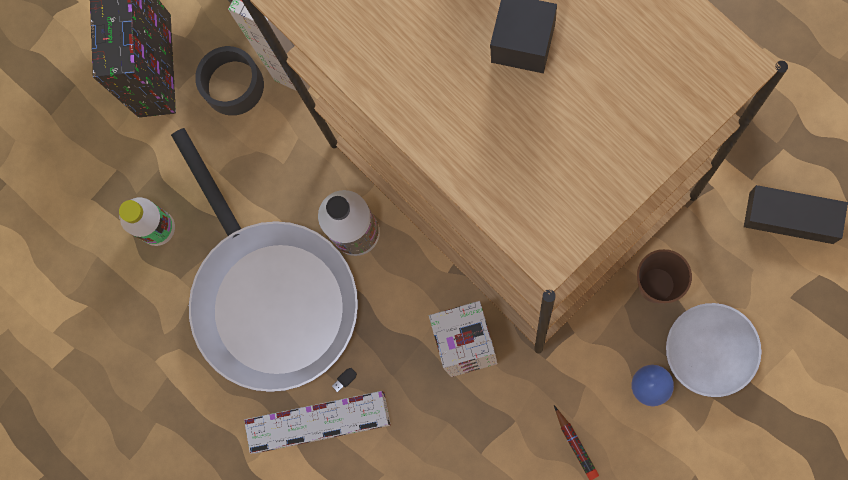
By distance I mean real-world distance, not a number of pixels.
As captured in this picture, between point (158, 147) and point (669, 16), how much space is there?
0.899 metres

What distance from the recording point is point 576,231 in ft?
3.697

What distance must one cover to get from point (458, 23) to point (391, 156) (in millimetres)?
227

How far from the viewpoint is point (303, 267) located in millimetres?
1740

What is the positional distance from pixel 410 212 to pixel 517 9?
2.139 feet

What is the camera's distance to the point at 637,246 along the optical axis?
170.1 centimetres

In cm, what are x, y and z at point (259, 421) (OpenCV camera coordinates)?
(-22.8, 25.1, 167.1)

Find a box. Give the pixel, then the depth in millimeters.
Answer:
(134, 54), 1612 millimeters

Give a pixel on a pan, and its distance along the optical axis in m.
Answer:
(268, 297), 1.736 m

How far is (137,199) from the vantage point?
168.0cm

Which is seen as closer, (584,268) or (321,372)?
(584,268)

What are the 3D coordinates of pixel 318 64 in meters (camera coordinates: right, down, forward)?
(-0.103, -0.171, 1.175)

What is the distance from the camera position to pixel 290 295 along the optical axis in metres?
1.734

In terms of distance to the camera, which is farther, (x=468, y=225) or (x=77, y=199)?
(x=77, y=199)

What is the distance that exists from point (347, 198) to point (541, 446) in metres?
0.438

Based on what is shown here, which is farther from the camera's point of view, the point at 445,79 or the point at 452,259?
the point at 452,259

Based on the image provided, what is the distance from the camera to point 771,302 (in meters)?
1.684

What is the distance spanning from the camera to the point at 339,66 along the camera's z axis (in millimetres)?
1173

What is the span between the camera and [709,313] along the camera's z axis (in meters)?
1.672
